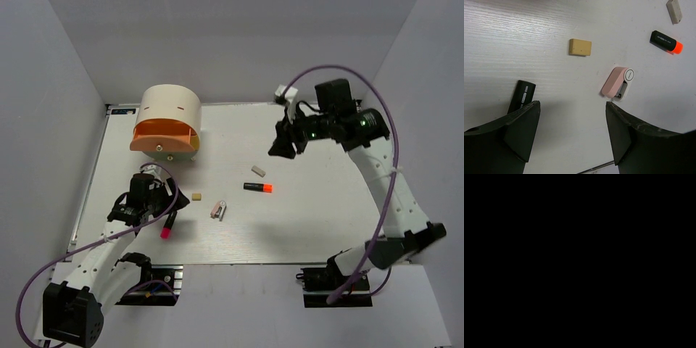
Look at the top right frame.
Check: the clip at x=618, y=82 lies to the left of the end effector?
No

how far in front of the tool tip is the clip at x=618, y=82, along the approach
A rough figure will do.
In the pointing direction, the distance still to close between the jaws and the clip at x=618, y=82 is 9 cm.

